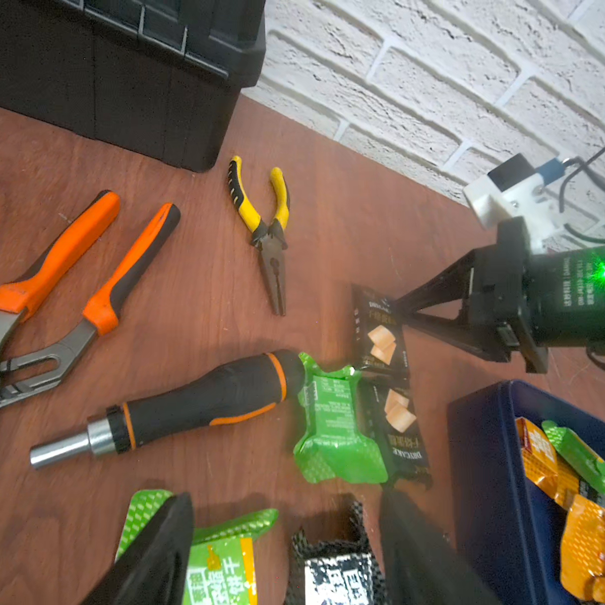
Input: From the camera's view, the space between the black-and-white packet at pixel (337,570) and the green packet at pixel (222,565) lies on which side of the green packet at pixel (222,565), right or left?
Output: right
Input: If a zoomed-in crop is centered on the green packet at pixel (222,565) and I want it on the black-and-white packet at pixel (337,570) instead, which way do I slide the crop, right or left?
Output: right
